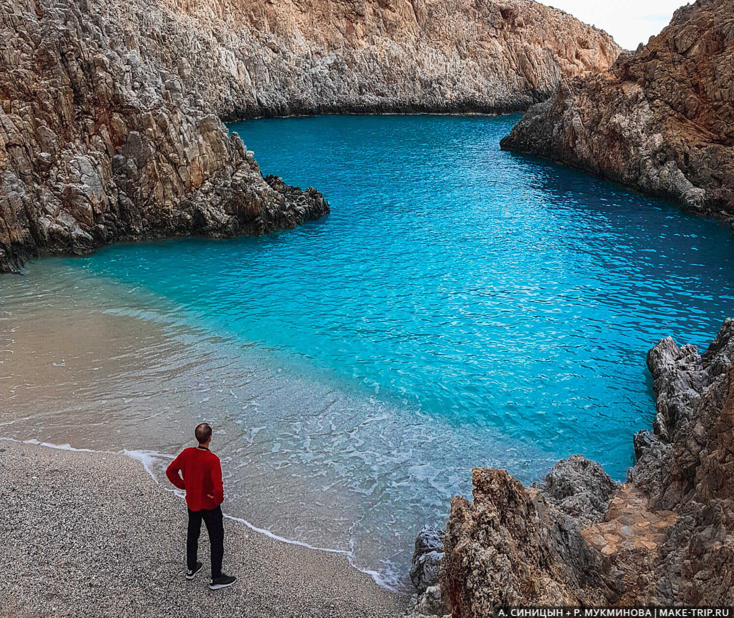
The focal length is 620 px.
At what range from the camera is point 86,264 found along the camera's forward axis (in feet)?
84.2

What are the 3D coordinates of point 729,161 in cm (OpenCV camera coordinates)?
(2198, -895, 3772)

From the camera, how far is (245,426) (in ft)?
47.9

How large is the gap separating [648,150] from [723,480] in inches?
1563

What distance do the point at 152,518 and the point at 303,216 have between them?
2493 centimetres

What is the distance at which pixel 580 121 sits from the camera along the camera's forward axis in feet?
162

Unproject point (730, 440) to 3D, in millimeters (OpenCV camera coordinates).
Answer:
(4554, 1648, 7793)

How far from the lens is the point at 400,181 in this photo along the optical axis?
149 feet

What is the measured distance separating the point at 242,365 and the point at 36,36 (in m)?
19.4

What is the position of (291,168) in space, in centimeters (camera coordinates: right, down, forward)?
(-576, -1070, 4744)

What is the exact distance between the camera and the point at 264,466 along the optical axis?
13.0 m

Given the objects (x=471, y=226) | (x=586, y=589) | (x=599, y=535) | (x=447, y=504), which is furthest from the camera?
(x=471, y=226)

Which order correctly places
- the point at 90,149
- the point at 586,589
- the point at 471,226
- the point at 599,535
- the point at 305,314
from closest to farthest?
the point at 586,589
the point at 599,535
the point at 305,314
the point at 90,149
the point at 471,226

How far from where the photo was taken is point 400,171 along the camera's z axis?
48906 mm

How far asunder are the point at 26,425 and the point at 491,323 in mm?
14482

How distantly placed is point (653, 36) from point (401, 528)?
44391 mm

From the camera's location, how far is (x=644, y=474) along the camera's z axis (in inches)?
426

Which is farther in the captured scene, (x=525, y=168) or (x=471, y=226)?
(x=525, y=168)

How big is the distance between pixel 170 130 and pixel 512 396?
66.9ft

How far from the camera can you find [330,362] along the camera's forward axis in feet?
60.5

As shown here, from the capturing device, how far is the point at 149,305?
22.0 meters

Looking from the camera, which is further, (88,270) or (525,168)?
(525,168)

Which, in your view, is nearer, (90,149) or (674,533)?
(674,533)
